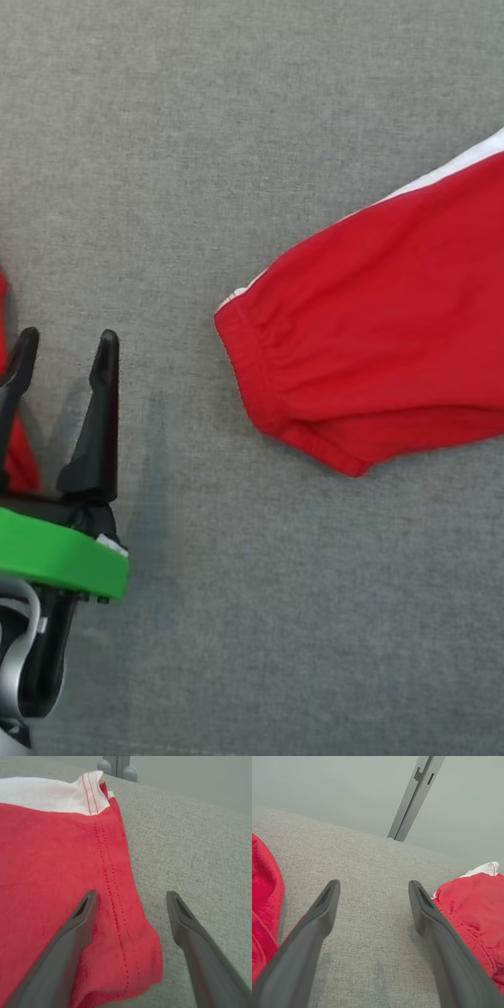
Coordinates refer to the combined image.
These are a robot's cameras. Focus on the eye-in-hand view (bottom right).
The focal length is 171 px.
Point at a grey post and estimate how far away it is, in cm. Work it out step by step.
Pixel: (414, 794)
Edge pixels: (405, 791), (424, 800)
Size in the image = √((424 - 405)² + (800 - 791)²) = 21 px
True size ≈ 7.7 cm
Depth = focal length × true size / size in the image = 171 × 7.7 / 21 = 62.7 cm
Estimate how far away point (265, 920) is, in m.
0.126
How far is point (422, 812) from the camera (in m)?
0.635
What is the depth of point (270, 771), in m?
0.521
